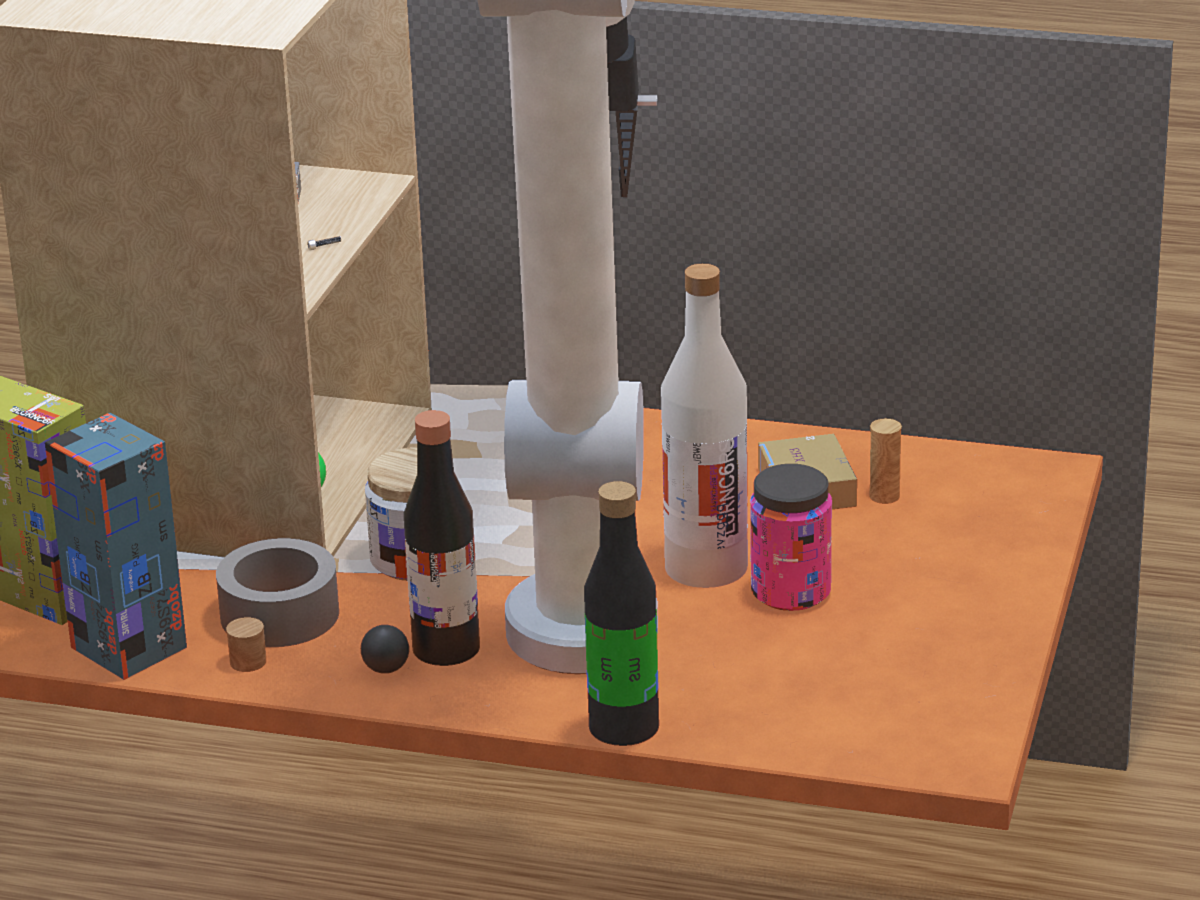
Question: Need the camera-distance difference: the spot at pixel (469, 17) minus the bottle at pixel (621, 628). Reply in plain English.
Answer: In this image, the spot at pixel (469, 17) is behind the bottle at pixel (621, 628) by roughly 0.80m.

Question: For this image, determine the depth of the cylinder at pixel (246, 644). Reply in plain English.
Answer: From the viewpoint of this photo, the cylinder at pixel (246, 644) is 2.86m away.

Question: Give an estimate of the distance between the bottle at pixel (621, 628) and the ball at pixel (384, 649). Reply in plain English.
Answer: As the crow flies, the bottle at pixel (621, 628) to the ball at pixel (384, 649) is 0.25m.

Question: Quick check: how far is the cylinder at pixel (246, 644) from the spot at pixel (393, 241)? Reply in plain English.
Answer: The segment joining the cylinder at pixel (246, 644) and the spot at pixel (393, 241) has a length of 0.51m.

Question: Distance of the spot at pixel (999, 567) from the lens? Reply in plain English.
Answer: The camera sees the spot at pixel (999, 567) at a depth of 2.99m.

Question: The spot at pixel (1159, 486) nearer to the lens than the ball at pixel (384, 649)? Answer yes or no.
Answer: No.

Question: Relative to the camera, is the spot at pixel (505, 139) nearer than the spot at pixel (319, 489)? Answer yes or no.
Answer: No.

